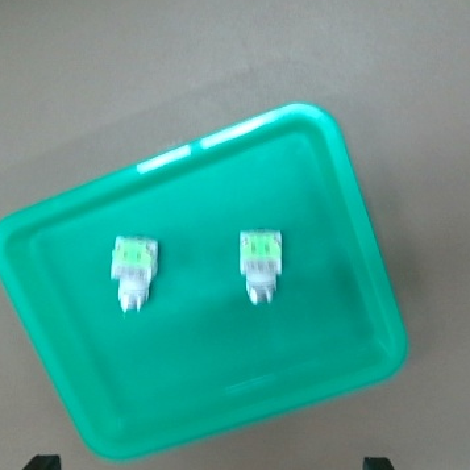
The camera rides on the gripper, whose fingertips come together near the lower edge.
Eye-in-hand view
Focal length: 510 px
### How far am I from the green tray at column 196, row 365, measured at the fingertips?
35.0 cm

